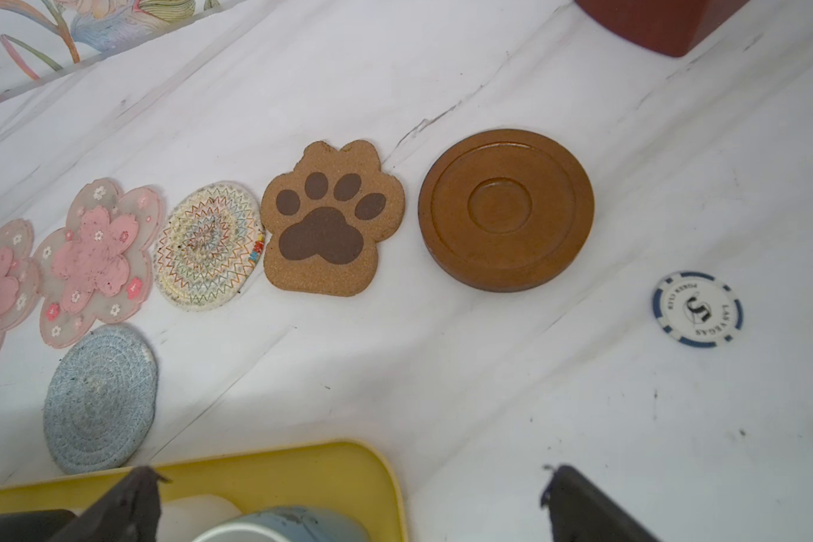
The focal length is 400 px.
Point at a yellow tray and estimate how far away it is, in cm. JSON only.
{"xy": [334, 475], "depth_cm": 24.2}
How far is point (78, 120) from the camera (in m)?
0.449
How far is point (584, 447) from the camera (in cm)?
21.4
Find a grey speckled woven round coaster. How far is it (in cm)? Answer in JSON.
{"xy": [105, 379], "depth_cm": 31.4}
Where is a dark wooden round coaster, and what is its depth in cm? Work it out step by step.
Position in the image: (507, 202)
Opposite edges: (419, 210), (593, 210)
Apparent span = 593 - 419 = 174 px
True span ≈ 10.7 cm
Depth = focal length * true span / apparent span = 400 * 10.7 / 174 = 24.6 cm
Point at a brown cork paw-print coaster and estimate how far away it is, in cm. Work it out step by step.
Position in the image: (334, 206)
Opposite edges: (331, 146), (335, 295)
Apparent span = sqrt((335 - 331)^2 + (295 - 146)^2) = 149 px
True span ≈ 11.7 cm
Depth = focal length * true span / apparent span = 400 * 11.7 / 149 = 31.4 cm
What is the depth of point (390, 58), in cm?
34.6
